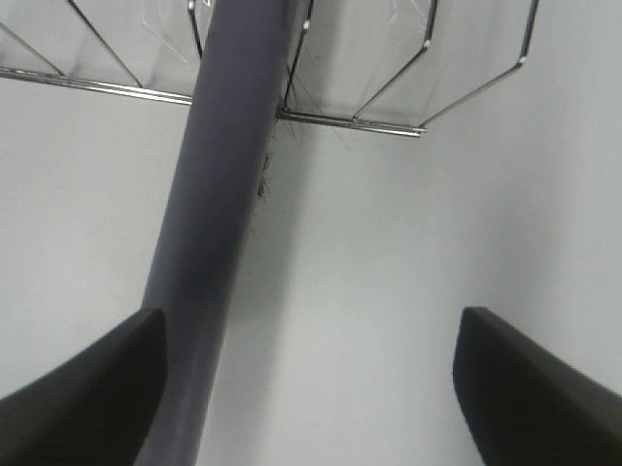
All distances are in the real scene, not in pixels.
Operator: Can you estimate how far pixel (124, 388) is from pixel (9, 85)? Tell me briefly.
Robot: roughly 21.4 centimeters
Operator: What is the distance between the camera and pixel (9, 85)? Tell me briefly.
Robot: 24.6 centimeters from the camera.
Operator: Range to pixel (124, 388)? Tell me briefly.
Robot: Depth: 9.6 centimeters.
